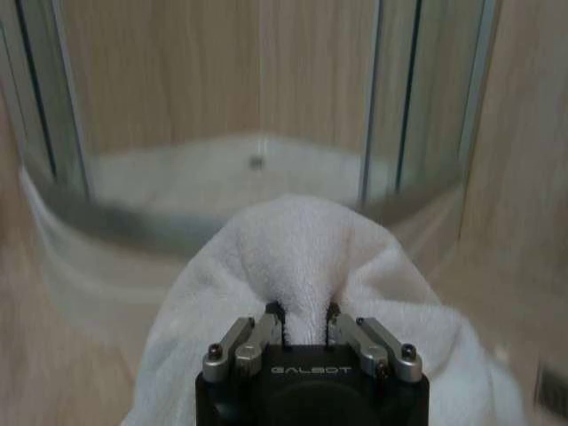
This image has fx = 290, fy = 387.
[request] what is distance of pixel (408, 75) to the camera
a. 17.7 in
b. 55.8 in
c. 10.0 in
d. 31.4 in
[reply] a
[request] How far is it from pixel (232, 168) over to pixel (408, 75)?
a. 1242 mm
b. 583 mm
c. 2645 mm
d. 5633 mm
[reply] b
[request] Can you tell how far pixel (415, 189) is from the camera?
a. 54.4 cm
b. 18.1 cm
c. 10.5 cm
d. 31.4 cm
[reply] a
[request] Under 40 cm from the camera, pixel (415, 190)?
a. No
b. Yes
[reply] a
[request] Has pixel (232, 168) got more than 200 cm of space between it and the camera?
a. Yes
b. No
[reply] b
